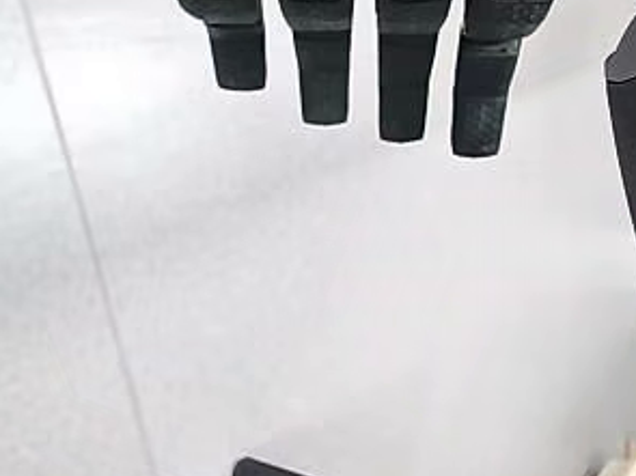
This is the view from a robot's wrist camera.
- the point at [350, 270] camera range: 31.0 inches.
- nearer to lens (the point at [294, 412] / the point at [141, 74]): The point at [141, 74].
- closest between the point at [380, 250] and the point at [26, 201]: The point at [26, 201].
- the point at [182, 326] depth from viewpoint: 24.0 inches.
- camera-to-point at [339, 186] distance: 30.5 inches.
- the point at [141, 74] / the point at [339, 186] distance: 11.0 inches.
